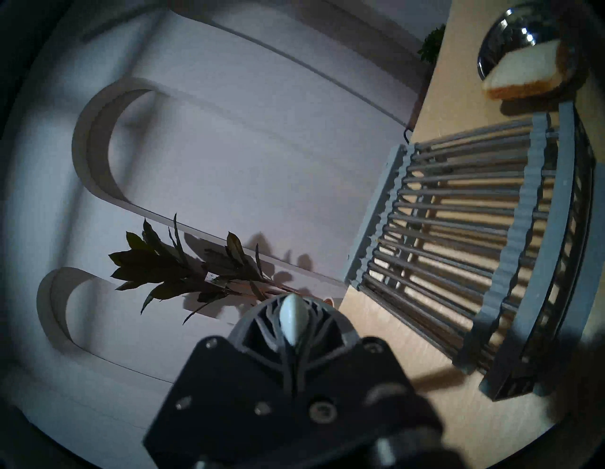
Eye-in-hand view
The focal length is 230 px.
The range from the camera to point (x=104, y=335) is 5.0 feet.
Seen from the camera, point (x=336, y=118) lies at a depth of 5.0 feet.
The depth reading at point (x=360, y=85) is 5.6 feet.
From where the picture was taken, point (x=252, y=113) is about 4.6 feet away.
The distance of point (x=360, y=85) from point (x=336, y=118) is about 1.6 feet.
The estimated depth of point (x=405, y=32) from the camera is 5.0 feet.
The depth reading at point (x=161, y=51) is 4.0 feet.
